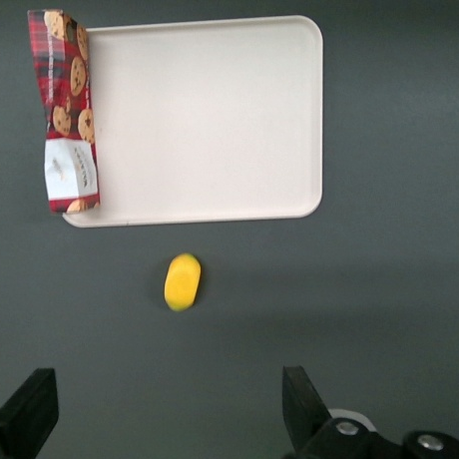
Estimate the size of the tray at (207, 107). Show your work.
Actual span ≈ 31.7 cm
Opposite edges: (95, 126), (321, 115)
Span in pixels = sqrt((321 - 95)^2 + (126 - 115)^2) = 226 px
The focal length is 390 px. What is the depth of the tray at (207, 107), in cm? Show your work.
Distance = focal length * actual span / span in pixels = 390 * 31.7 / 226 = 54.7 cm
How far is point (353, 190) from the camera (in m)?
0.561
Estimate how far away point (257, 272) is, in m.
0.587
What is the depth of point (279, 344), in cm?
60.7
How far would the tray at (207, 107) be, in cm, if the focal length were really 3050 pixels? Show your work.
Distance = focal length * actual span / span in pixels = 3050 * 31.7 / 226 = 427.8 cm
